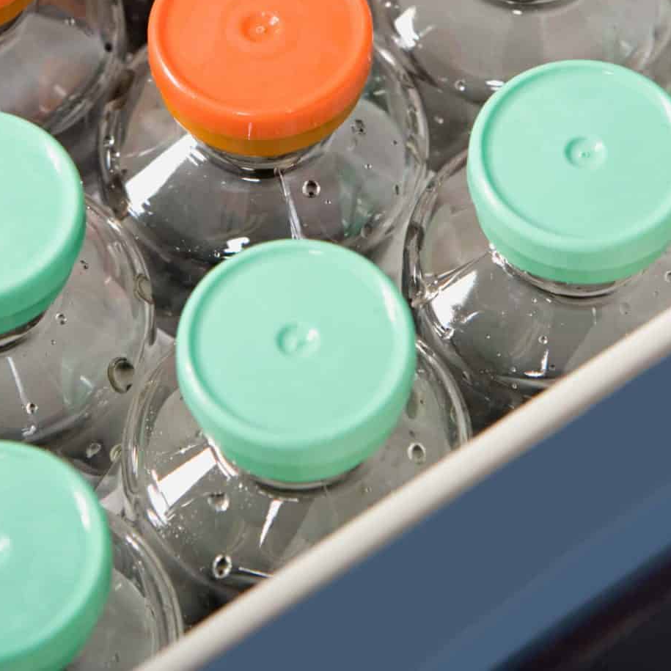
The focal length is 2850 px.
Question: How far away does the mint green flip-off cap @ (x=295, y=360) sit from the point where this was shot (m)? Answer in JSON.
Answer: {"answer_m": 0.383}

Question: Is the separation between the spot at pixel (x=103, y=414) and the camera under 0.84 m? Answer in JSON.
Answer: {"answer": true}

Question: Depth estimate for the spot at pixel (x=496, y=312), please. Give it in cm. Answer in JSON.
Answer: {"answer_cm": 42.3}

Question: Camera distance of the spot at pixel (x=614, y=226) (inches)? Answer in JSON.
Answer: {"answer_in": 15.4}

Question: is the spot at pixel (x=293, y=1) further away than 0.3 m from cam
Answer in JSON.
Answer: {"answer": true}

